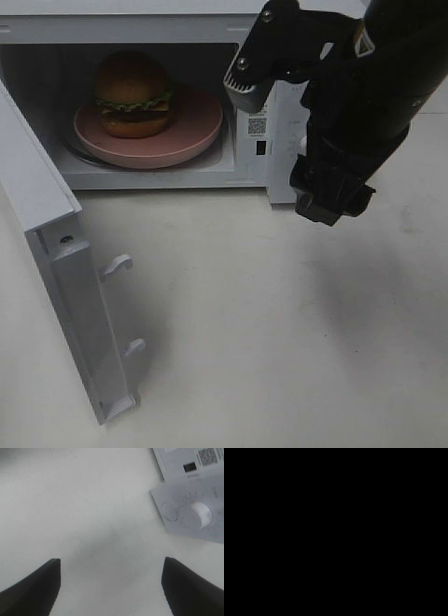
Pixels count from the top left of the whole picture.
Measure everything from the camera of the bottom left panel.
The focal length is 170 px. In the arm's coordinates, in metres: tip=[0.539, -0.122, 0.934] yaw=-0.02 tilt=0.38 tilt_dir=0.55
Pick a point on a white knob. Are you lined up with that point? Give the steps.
White knob: at (201, 515)
Where the gripper would land: (74, 526)
Error right in the image ≈ 0.135 m
Error up in the image ≈ 0.029 m
Image right, in the arm's axes = (cos(yaw), sin(yaw)) = (cos(-0.02), sin(-0.02)) = (1.000, -0.020)
Image up, in the arm's axes = (-sin(yaw), cos(yaw)) = (0.020, 1.000)
Move = error right × image right + error up × image up = 0.135 × (1.000, -0.020) + 0.029 × (0.020, 1.000) = (0.136, 0.026) m
New position = tip + move = (0.539, -0.122) + (0.136, 0.026) = (0.675, -0.096) m
Distance to move = √(0.136² + 0.026²) = 0.138 m
Lined up (within 0.02 m)? 0.138 ≥ 0.02, so no
